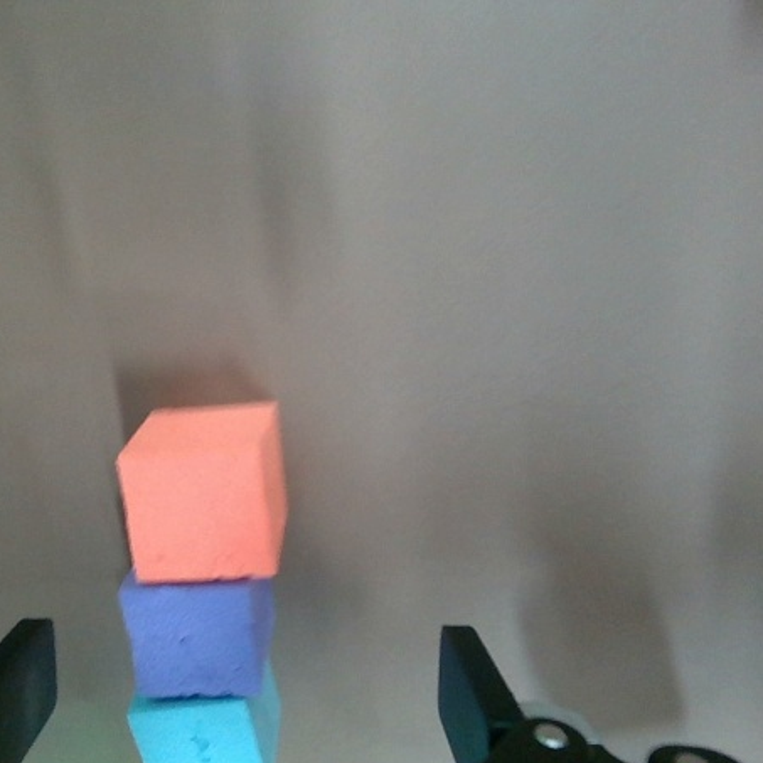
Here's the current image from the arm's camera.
Which lies at a greater distance from the gripper's fingertips, the orange block at pixel (x=201, y=470) or the purple cube at pixel (x=201, y=635)?
Answer: the purple cube
Which way, up or down in the image, would the orange block at pixel (x=201, y=470) have to slide to end up at the light blue cube at pixel (x=208, y=750)?
Answer: down
gripper left or right of the light blue cube at pixel (x=208, y=750)?
Answer: right
